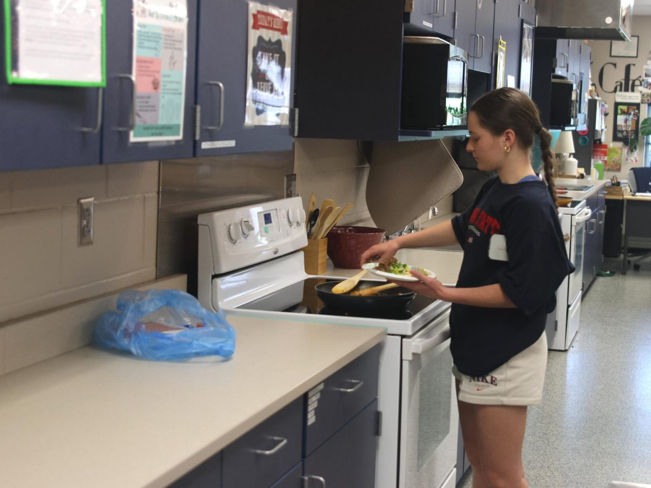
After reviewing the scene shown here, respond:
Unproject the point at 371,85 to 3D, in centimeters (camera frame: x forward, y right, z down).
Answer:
(296, 16, -56)

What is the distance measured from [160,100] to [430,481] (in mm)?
1596

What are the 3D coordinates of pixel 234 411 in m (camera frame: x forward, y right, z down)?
(1.59, -0.17, 0.32)

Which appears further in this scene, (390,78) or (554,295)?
(390,78)

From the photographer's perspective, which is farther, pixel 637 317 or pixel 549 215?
pixel 637 317

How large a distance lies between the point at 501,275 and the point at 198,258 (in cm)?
88

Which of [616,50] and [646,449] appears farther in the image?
[616,50]

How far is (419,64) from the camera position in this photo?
303cm

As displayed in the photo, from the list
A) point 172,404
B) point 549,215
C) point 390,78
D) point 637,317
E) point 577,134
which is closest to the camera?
point 172,404

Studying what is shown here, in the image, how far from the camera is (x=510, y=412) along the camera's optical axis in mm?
2277

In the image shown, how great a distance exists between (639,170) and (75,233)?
811cm

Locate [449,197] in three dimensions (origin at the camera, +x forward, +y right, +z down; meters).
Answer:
(5.18, 0.77, -0.29)

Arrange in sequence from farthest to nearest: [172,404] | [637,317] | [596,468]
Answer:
[637,317], [596,468], [172,404]

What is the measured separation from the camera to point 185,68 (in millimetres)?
1789

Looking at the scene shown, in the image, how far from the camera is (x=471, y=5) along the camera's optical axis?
3605mm

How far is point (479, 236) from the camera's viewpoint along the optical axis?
2.23 m

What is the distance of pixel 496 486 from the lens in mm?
2351

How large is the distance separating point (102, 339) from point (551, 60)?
4513mm

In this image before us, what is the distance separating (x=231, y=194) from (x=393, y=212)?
121 cm

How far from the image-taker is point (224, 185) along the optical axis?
2670 millimetres

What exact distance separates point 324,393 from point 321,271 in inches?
46.0

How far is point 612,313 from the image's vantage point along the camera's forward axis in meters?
6.47

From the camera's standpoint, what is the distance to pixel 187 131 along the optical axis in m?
1.83
